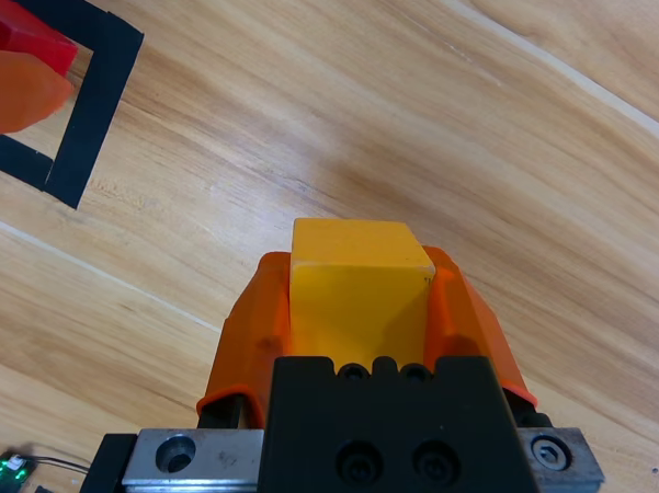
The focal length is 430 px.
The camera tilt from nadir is 18°.
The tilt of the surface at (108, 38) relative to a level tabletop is 0°.
